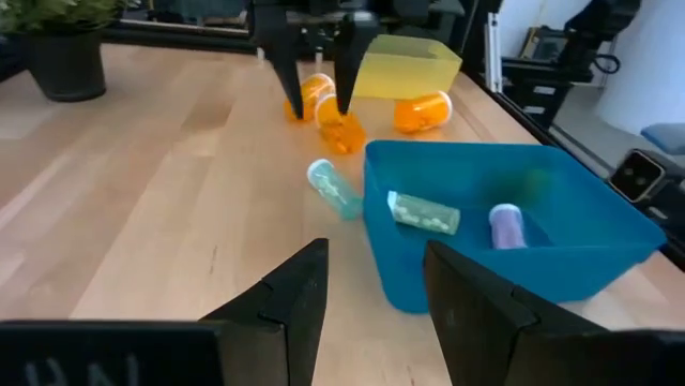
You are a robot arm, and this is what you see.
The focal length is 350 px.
From this vantage point, how far off is the pale green bottle located at (422, 210)? Measure in cm. Answer in a sentence.
Its depth is about 30 cm.
camera to the purple bottle located at (506, 224) distance pls
Measure in cm. Answer in a sentence.
The purple bottle located at (506, 224) sits about 28 cm away.
Tell me the distance between the camera and pixel (667, 19). Measure in cm. Answer in a sentence.
It's roughly 221 cm from the lens.
Depth of pixel (626, 171) from the viewer? Measure in cm. Answer in a sentence.
Its depth is about 36 cm.
If you measured from the camera, how much farther would pixel (628, 69) be than pixel (30, 169)? Measure in cm. Answer in a sentence.
The gap is 216 cm.
Tell me whether pixel (515, 262) is closer to the camera than pixel (534, 225). (yes/no)
yes
Could you work out the distance between pixel (515, 262) and the purple bottle located at (506, 224)? Measure in cm. Answer in a sentence.
That's roughly 9 cm.
